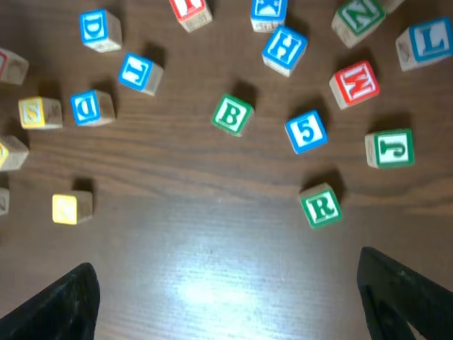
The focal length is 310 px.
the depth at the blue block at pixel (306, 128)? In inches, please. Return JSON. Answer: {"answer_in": 10.8}
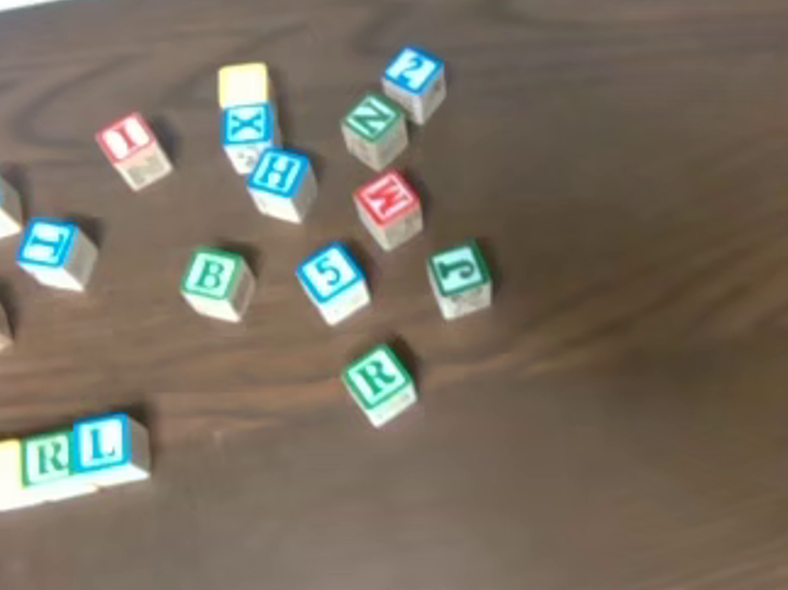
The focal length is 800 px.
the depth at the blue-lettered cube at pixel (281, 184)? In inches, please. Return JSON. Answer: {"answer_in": 18.7}
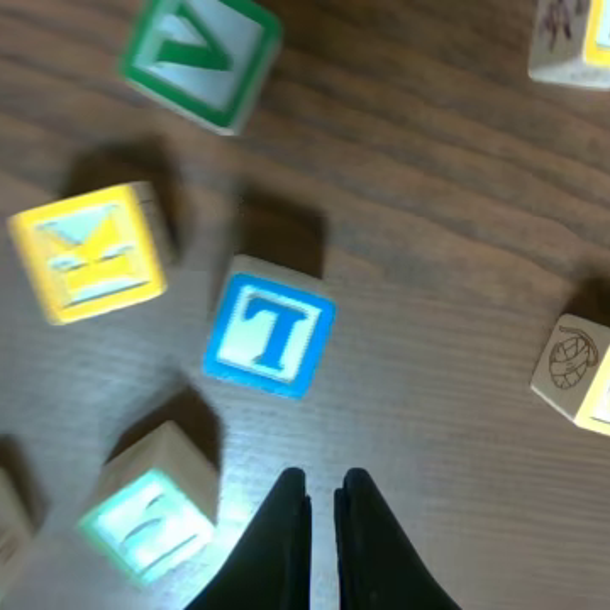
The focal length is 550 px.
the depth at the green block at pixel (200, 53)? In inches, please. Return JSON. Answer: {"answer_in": 5.2}
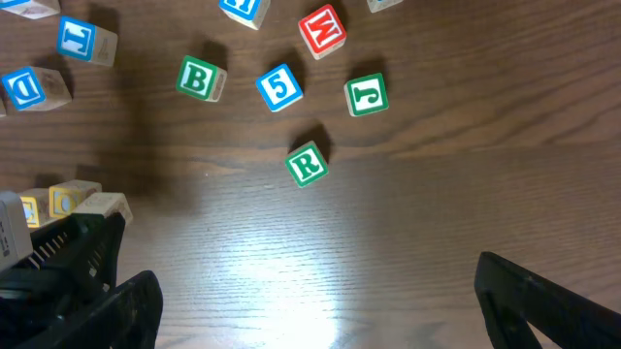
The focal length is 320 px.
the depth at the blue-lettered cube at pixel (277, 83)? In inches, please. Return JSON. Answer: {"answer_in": 10.3}
